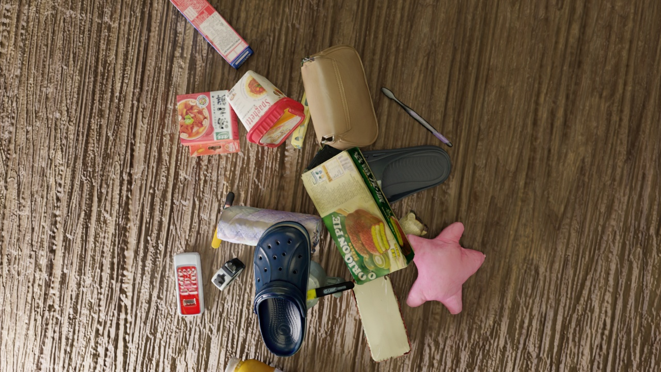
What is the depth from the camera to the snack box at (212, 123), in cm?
99.2
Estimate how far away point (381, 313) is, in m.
0.91
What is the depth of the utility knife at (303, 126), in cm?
99.2
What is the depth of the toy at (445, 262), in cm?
94.4
